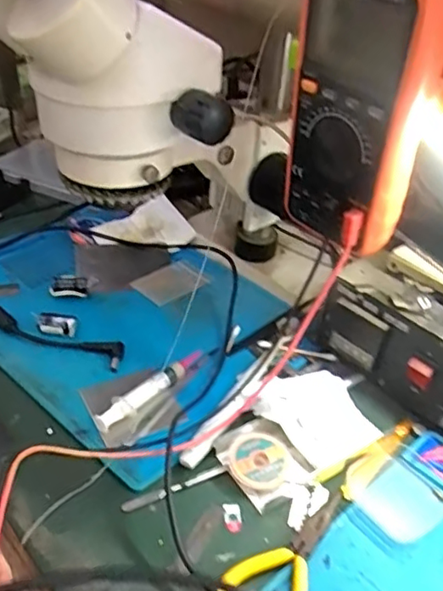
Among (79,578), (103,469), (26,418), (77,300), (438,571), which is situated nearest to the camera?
(79,578)

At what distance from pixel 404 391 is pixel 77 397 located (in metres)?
0.26

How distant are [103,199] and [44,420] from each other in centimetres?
17.6

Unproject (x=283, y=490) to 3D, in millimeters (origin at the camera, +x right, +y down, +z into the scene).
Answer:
(43, 136, 406)

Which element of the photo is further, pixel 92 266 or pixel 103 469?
pixel 92 266

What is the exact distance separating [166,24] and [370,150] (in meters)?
0.15

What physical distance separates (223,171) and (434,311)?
8.18 inches

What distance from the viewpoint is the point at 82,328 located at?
1.739ft

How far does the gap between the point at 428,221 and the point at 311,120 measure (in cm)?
22.3

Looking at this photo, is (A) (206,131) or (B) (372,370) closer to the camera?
(A) (206,131)

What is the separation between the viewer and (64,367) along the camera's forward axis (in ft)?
1.61

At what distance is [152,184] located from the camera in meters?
0.44

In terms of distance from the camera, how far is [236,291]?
57.8 centimetres

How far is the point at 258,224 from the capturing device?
0.56 m

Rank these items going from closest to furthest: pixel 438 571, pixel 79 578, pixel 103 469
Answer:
1. pixel 79 578
2. pixel 438 571
3. pixel 103 469

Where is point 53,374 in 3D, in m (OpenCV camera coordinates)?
(-0.140, 0.065, 0.485)

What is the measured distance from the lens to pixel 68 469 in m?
0.41

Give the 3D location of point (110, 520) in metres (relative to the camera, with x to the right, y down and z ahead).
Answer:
(-0.074, 0.150, 0.386)

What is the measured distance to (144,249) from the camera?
2.129ft

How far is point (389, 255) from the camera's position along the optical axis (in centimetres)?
48.2

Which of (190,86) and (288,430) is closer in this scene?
(190,86)

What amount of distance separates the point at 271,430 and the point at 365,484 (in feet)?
0.26

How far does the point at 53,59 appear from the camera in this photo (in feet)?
1.14
